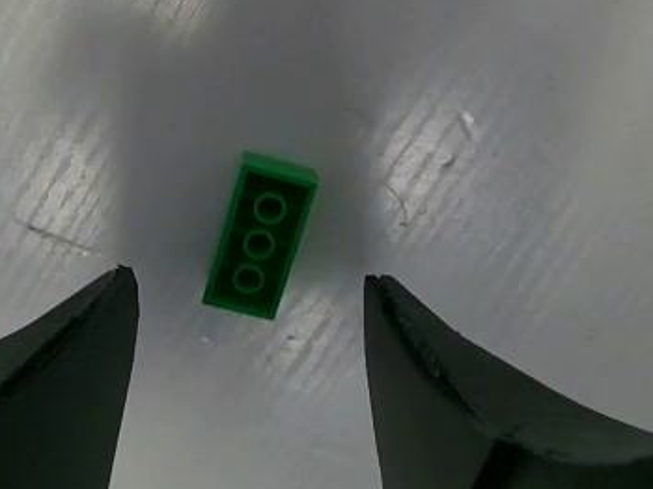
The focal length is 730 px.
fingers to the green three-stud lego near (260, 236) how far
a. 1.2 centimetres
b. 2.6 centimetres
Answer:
a. 1.2 centimetres
